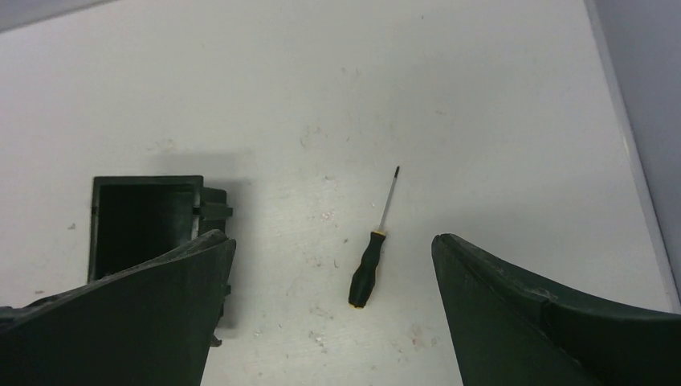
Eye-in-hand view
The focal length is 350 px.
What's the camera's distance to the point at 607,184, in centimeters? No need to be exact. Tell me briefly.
Looking through the camera, the point at 607,184 is about 36 cm away.
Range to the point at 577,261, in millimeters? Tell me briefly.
The point at 577,261 appears at a camera distance of 360 mm.
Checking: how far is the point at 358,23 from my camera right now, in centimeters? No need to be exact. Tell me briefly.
The z-distance from the camera to the point at 358,23 is 40 cm.
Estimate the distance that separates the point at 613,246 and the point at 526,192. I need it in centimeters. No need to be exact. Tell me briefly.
The real-world distance between the point at 613,246 and the point at 526,192 is approximately 10 cm.
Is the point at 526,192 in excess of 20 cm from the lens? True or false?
True.
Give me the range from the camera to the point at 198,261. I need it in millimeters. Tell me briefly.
The estimated depth of the point at 198,261 from the camera is 111 mm.
